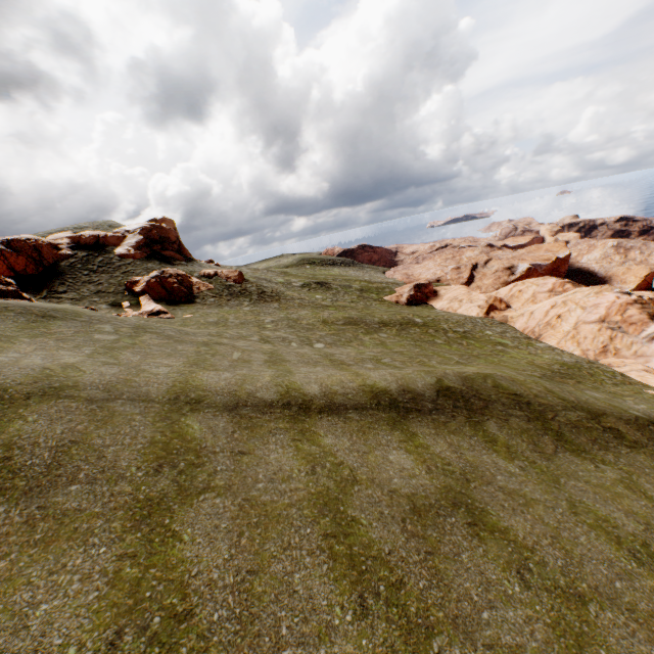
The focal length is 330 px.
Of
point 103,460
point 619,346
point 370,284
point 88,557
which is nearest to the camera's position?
point 88,557

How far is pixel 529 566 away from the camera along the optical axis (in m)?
6.36

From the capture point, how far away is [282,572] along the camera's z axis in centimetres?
520

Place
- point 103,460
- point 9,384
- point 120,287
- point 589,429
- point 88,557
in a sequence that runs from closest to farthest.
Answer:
point 88,557
point 103,460
point 9,384
point 589,429
point 120,287

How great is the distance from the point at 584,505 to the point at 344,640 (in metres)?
7.62

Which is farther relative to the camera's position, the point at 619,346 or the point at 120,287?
the point at 120,287

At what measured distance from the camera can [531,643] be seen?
5000 millimetres

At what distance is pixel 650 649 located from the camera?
17.3 feet

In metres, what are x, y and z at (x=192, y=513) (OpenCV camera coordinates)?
(-2.44, 3.39, 5.94)

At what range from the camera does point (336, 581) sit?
525 centimetres

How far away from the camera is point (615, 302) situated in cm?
2897

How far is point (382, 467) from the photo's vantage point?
843cm

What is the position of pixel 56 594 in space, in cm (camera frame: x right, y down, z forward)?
(-355, 351, 430)

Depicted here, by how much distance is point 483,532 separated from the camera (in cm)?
695

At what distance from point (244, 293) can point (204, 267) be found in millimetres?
9881

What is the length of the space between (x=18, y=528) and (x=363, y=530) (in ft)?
18.5

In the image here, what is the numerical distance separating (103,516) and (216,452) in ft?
7.96

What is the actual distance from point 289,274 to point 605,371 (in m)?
50.6

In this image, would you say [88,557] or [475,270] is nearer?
[88,557]

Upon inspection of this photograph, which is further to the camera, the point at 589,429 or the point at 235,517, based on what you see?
the point at 589,429

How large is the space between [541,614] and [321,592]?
12.4ft

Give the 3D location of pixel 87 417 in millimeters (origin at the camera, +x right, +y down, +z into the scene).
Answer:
(-5559, 2098, 7586)

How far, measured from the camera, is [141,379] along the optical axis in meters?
10.0
